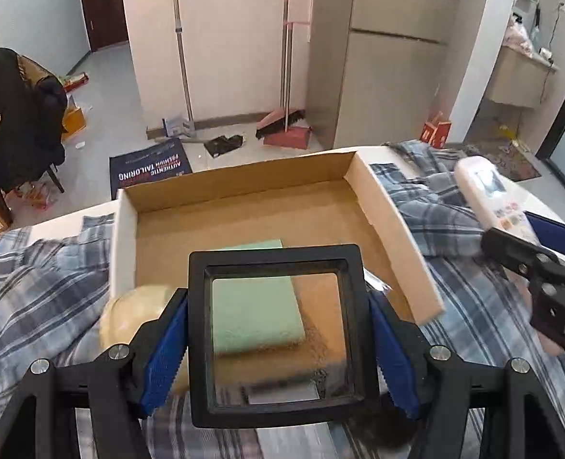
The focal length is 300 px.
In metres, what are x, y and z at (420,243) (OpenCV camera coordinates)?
(0.142, 0.015, 0.281)

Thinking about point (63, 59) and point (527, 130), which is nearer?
point (527, 130)

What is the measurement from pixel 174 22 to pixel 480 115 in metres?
2.45

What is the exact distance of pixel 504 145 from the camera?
1840 mm

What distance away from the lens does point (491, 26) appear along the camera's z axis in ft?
3.20

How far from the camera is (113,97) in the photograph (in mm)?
1967

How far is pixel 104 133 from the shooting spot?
5.355ft

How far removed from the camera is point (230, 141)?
1.54 m

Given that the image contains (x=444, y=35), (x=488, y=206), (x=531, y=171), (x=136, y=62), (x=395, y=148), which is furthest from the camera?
(x=531, y=171)

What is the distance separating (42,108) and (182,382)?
51.47 inches

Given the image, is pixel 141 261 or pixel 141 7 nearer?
pixel 141 261

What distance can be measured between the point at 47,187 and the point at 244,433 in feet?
5.57

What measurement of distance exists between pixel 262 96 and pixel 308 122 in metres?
0.31

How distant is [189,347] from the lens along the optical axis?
0.319 ft

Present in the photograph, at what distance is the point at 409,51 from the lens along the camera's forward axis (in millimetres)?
1023

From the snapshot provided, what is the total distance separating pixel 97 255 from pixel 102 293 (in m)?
0.04

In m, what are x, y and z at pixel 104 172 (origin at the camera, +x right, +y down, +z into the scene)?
(-0.986, -0.302, 1.401)

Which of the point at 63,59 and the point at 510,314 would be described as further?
the point at 63,59

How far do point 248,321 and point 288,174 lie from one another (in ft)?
0.50

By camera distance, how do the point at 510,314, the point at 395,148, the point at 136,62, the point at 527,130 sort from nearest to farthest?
the point at 510,314
the point at 395,148
the point at 136,62
the point at 527,130

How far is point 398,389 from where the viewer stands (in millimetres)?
74

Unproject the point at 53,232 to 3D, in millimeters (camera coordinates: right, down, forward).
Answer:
(-266, 7, 269)

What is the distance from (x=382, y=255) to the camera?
0.890ft
